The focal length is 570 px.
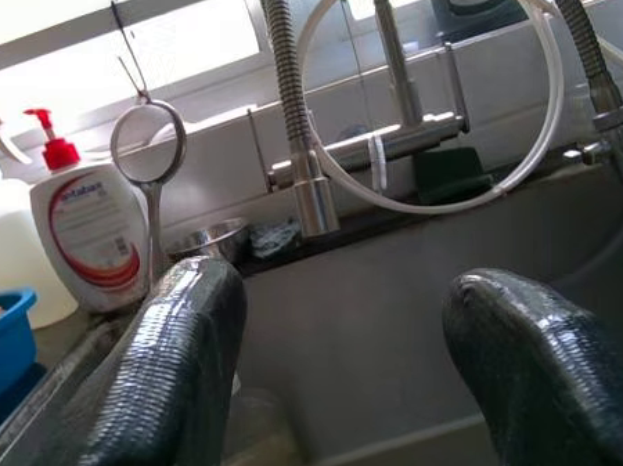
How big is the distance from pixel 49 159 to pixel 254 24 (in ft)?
0.843

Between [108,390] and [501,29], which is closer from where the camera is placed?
[108,390]

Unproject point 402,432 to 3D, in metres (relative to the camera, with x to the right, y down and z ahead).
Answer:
(0.092, 0.202, 0.554)

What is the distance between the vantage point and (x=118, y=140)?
1.760 ft

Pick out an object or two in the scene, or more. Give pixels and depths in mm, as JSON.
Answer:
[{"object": "bottle", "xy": [260, 462], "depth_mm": 482}]

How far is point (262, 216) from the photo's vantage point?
54.6 cm

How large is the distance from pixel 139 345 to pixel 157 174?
0.483 meters

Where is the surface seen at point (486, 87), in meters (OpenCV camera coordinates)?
(0.168, -0.140, 0.531)

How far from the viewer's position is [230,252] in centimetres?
51.6

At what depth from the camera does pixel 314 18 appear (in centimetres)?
47.7

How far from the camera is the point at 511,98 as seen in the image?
0.537 meters

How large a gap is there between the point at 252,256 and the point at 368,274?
11.0 centimetres

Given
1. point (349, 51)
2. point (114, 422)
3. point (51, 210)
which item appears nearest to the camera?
point (114, 422)

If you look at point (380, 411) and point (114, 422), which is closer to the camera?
point (114, 422)

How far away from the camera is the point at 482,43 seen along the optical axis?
526mm

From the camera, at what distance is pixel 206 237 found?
54.0cm

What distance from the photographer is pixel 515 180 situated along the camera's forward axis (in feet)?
1.592

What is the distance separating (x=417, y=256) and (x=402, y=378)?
125mm
